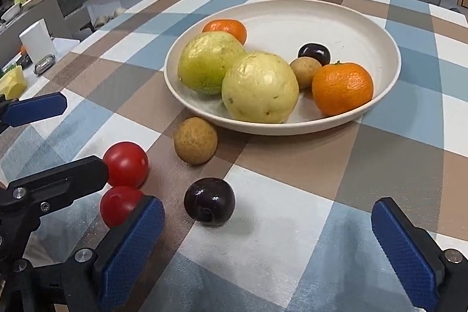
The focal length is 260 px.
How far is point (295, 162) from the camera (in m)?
0.159
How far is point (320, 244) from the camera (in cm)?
12.4
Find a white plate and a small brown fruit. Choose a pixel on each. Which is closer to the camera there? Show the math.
White plate: pixel (280, 25), depth ~ 26.9 cm
Small brown fruit: pixel (196, 137), depth ~ 14.8 cm
Comparison: 14.8 < 26.9
Answer: small brown fruit
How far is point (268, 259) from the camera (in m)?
0.121
